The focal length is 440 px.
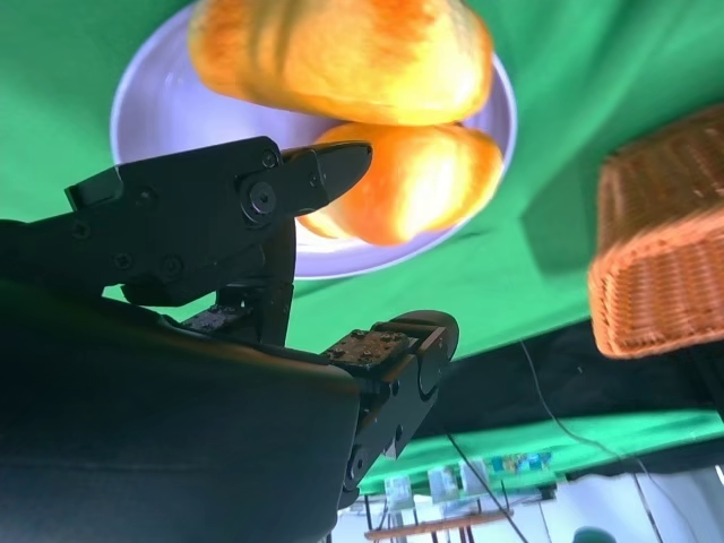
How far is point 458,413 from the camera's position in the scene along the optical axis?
75.7 cm

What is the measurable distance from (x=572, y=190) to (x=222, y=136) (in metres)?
0.228

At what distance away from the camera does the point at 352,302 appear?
383 millimetres

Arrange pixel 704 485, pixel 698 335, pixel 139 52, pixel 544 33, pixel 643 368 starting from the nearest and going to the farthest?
1. pixel 139 52
2. pixel 544 33
3. pixel 698 335
4. pixel 643 368
5. pixel 704 485

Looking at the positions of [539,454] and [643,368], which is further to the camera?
[539,454]

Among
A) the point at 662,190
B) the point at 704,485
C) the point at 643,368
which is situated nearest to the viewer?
the point at 662,190

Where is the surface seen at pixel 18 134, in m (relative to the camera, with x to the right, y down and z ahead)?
(-0.165, -0.064, 0.206)

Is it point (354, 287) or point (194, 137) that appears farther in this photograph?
point (354, 287)

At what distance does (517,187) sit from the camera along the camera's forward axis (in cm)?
28.4

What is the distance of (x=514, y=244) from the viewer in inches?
13.65

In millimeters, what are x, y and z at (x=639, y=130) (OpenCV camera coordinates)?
(161, -83, 258)

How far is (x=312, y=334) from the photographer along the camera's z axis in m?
0.427

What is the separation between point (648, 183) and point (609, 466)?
928 mm

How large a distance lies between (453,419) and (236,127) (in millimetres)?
672

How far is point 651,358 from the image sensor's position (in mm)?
676

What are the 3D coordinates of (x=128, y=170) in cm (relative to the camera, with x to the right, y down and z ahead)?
(-4.9, -2.1, 9.0)

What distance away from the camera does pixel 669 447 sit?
819 millimetres

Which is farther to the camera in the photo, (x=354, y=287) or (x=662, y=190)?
(x=354, y=287)

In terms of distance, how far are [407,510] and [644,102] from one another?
0.815 metres

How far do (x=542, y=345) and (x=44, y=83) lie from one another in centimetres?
73.6

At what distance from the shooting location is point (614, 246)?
0.755ft

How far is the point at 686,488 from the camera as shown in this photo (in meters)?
1.238

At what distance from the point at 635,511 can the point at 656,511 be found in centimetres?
6.1
